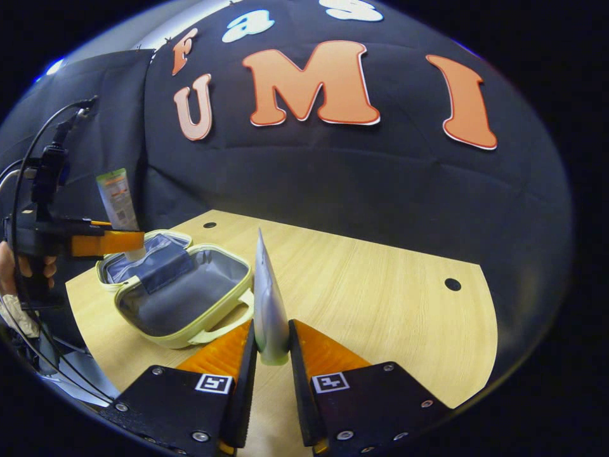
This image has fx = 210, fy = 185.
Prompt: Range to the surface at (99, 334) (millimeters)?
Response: 224 mm

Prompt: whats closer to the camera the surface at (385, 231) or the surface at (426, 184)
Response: the surface at (426, 184)

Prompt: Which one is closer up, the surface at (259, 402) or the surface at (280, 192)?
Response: the surface at (259, 402)

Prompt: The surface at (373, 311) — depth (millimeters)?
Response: 377 mm

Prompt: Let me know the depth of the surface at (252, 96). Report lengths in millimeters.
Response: 496 mm

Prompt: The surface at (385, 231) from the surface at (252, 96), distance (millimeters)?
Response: 597 mm

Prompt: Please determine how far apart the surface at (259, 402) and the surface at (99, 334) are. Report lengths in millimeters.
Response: 393 mm

